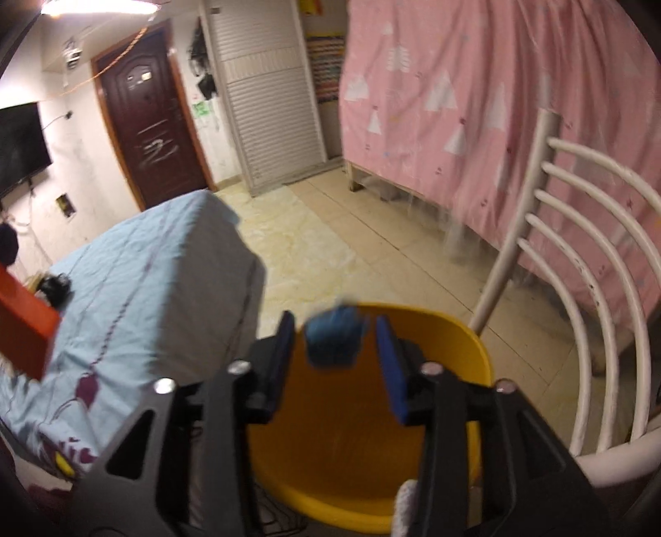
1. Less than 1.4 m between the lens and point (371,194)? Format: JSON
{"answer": false}
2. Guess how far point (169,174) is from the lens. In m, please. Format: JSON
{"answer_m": 2.149}
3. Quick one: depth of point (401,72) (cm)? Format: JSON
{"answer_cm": 102.8}
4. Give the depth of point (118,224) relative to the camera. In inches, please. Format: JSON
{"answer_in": 12.3}
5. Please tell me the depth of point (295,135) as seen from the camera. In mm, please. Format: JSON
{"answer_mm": 1983}
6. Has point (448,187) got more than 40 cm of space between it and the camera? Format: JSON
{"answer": true}
